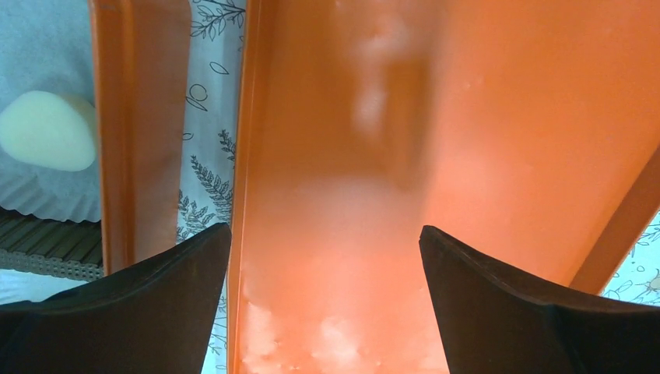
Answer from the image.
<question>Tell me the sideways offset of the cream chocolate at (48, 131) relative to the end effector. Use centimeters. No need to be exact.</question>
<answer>Left: 11 centimeters</answer>
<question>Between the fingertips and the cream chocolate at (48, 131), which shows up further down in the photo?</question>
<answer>The fingertips</answer>
